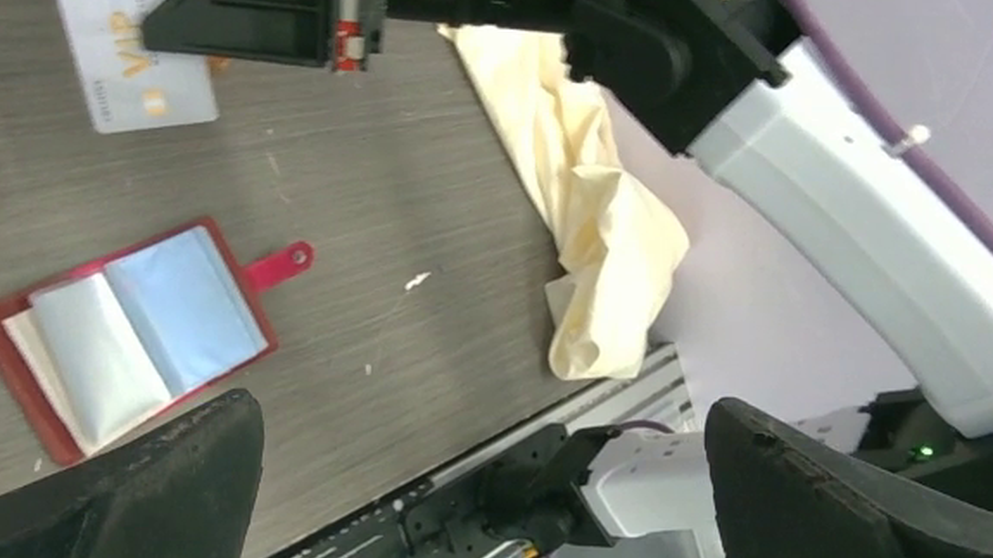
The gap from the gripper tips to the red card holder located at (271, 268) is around 41.8 centimeters.
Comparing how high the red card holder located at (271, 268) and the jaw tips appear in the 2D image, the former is higher.
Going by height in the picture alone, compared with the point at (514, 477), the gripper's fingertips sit higher.
